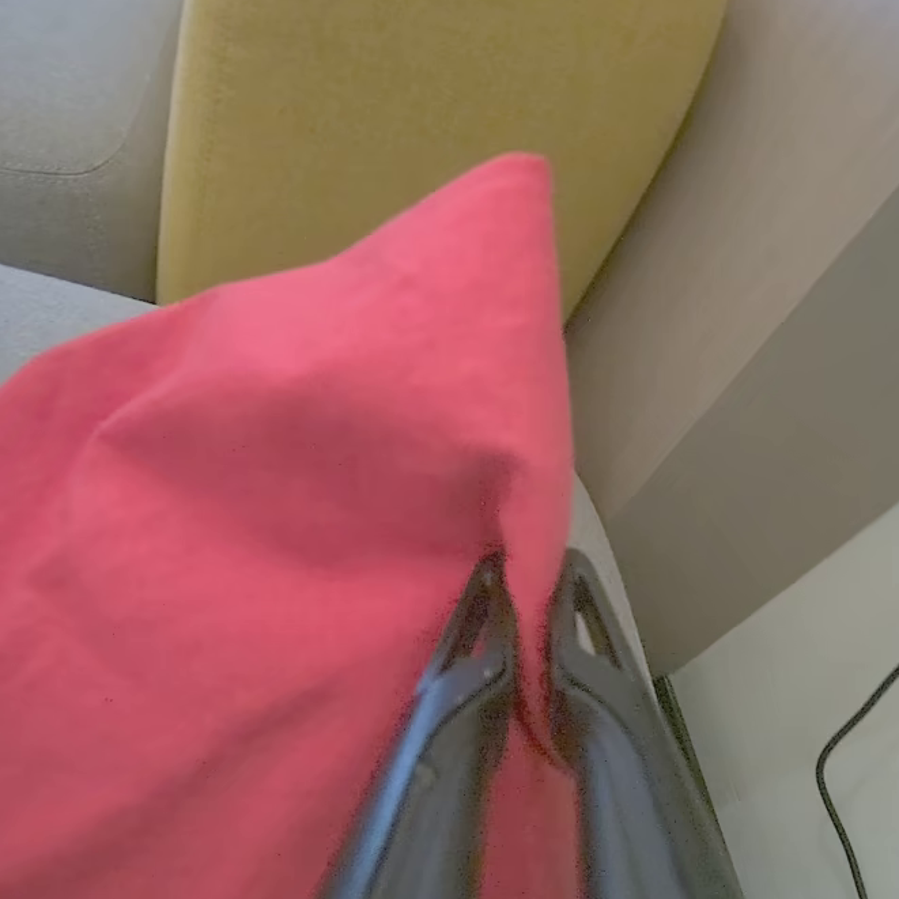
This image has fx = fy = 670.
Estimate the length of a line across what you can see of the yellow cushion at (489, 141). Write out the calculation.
True size ≈ 32.3 cm
Endpoints: (169, 127), (672, 149)
Apparent size = sqrt((672 - 169)^2 + (149 - 127)^2) = 503 px
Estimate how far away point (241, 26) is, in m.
0.36
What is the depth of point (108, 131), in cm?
50.0
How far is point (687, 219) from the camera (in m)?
0.43
